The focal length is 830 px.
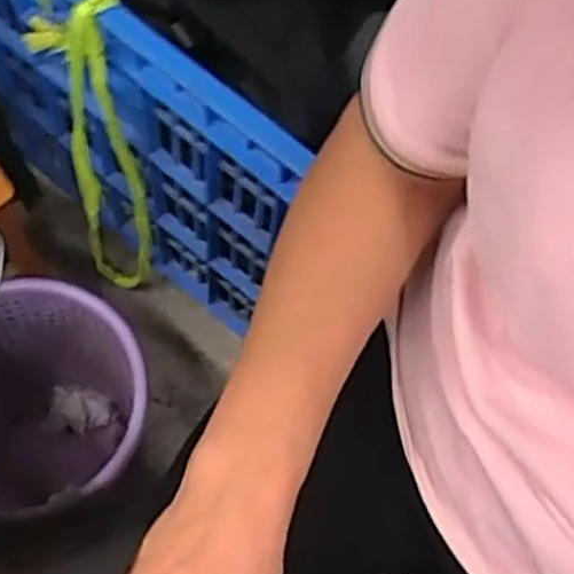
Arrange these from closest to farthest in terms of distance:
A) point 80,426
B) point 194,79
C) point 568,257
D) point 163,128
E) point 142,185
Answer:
point 568,257, point 194,79, point 163,128, point 142,185, point 80,426

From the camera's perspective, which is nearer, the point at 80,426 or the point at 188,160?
the point at 188,160

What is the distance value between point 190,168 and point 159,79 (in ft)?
0.421

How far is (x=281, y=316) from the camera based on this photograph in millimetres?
418

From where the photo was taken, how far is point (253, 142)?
701 millimetres

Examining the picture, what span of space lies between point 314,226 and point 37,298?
607 mm

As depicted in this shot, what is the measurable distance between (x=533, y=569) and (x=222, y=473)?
0.172 meters

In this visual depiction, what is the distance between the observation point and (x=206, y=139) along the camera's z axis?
30.63 inches

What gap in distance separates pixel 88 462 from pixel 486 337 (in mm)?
864

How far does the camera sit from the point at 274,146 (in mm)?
688

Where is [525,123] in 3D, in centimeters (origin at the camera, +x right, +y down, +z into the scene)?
(8.1, -5.6, 29.4)

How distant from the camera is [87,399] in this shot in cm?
113.9

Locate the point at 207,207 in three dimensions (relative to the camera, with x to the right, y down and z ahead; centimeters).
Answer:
(-8.5, -8.4, 88.9)

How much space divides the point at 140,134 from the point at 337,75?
21.8cm

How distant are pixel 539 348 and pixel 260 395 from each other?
132 millimetres

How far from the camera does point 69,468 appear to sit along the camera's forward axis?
1.112 meters

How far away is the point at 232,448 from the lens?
0.392 meters

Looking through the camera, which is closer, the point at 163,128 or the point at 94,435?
the point at 163,128

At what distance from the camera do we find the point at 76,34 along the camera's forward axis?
28.17 inches

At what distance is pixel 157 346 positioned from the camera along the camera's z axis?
1166mm

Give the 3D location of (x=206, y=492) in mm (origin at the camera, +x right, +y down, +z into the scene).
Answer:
(-38, 97, 384)

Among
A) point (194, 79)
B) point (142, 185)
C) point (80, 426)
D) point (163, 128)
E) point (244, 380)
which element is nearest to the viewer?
point (244, 380)

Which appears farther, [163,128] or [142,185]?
[142,185]
